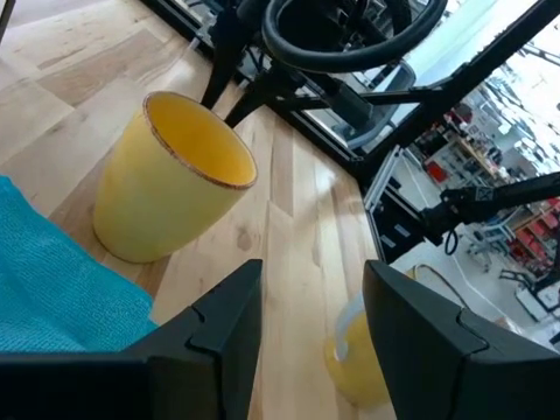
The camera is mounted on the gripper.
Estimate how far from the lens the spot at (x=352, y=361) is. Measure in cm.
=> 33.7 cm
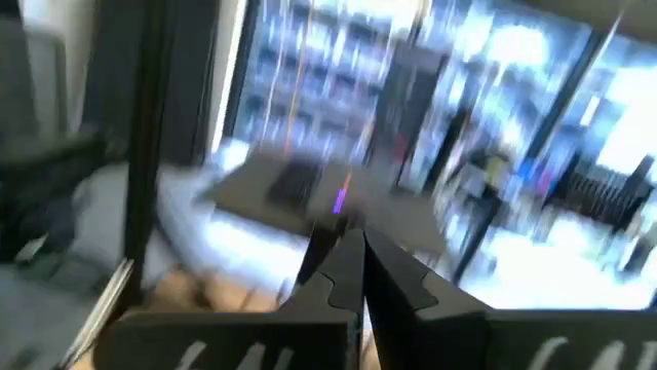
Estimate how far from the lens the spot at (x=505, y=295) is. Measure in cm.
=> 269.8 cm
